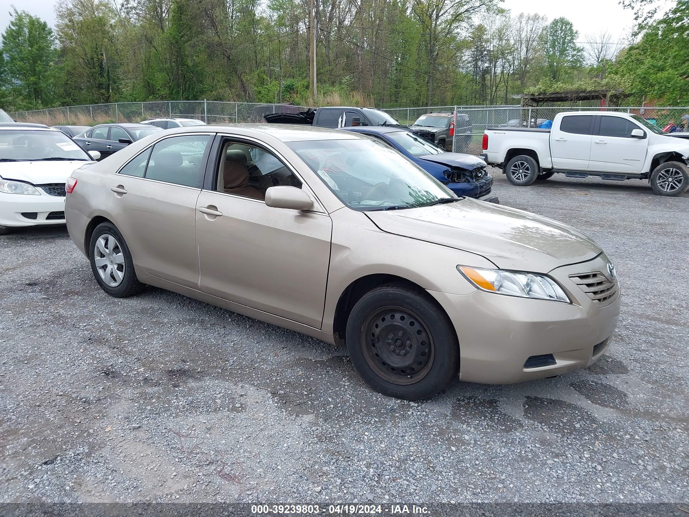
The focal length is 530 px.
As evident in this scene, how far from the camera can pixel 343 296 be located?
3.48 meters

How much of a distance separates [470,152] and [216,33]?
32.3 metres

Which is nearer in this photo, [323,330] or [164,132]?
[323,330]

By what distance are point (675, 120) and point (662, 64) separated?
2.86m

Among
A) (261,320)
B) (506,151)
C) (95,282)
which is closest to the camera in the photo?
(261,320)

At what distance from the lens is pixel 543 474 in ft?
8.82

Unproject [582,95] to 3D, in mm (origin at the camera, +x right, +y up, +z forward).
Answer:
(10317, 7053, 23125)

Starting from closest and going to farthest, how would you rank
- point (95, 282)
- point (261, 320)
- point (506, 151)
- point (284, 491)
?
point (284, 491) < point (261, 320) < point (95, 282) < point (506, 151)

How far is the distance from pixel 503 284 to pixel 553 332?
1.27ft

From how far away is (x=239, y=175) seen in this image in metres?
4.18

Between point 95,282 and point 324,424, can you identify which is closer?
point 324,424

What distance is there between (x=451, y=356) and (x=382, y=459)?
704mm

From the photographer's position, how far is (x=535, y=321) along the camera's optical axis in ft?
9.66

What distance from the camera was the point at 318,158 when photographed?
3951 millimetres

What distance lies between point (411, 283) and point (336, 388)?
89 centimetres

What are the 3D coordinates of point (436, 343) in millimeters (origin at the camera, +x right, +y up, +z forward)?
(537, -495, 3107)

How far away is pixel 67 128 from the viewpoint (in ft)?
69.4

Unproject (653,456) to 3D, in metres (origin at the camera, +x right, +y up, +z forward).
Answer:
(1.64, -1.05, 2.84)

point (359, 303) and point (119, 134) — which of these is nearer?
point (359, 303)

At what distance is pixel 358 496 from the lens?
253 centimetres

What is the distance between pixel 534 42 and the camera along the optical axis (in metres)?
62.3

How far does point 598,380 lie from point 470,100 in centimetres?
5953

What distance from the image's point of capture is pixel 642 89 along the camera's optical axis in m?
19.0
